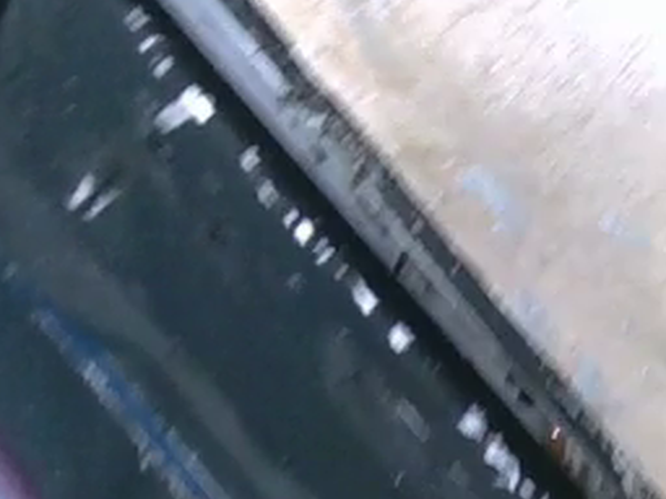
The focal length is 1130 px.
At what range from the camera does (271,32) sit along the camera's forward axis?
184 mm

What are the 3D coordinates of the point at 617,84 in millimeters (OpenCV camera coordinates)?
(38, -22, 150)

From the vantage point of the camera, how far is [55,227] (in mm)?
223

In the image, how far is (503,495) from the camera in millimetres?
177

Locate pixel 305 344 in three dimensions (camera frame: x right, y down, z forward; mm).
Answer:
(-4, 16, 194)

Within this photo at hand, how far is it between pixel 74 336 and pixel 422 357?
0.261 ft

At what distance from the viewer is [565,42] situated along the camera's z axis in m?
0.153

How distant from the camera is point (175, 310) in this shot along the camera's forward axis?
21.1cm

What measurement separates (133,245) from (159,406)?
1.23 inches

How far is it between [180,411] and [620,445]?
88mm

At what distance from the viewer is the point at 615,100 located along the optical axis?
0.494 ft

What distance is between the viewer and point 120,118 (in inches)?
8.10

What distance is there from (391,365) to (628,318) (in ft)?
0.140

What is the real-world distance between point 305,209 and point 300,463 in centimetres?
4.7

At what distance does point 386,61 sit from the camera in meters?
0.172

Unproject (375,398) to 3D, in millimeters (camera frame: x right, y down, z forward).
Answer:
(7, 25, 188)

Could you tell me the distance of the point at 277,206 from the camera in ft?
0.621
